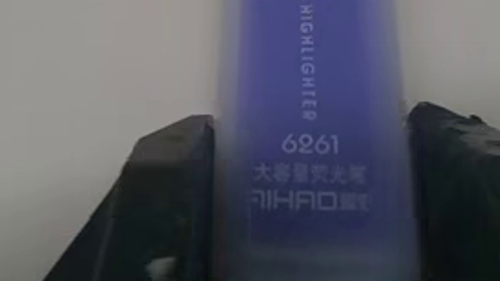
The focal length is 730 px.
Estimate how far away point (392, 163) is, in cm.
9.8
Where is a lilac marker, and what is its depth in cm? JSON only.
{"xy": [318, 228], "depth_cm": 9.2}
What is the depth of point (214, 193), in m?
0.098
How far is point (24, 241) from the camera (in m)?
0.101
